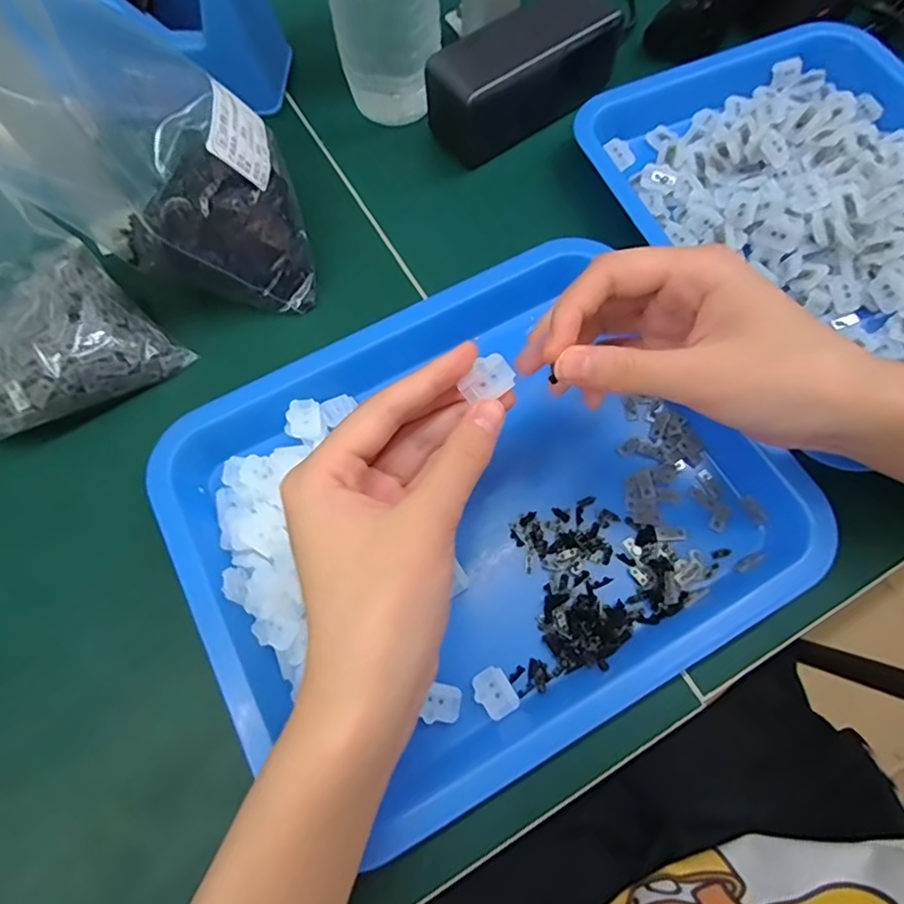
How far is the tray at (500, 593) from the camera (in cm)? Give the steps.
Endpoints: (251, 773), (754, 445)
Physical span ~ 30.4 cm
Span in the image = sqrt((754 - 251)**2 + (773 - 445)**2) = 600 px
Focal length ~ 580 px
Depth = focal length * physical span / span in the image = 580 * 30.4 / 600 = 29.4 cm
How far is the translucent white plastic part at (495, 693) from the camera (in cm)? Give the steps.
Endpoints: (480, 671), (507, 715)
Physical span ~ 2.4 cm
Span in the image = sqrt((507 - 480)**2 + (715 - 671)**2) = 52 px
Depth = focal length * physical span / span in the image = 580 * 2.4 / 52 = 26.8 cm
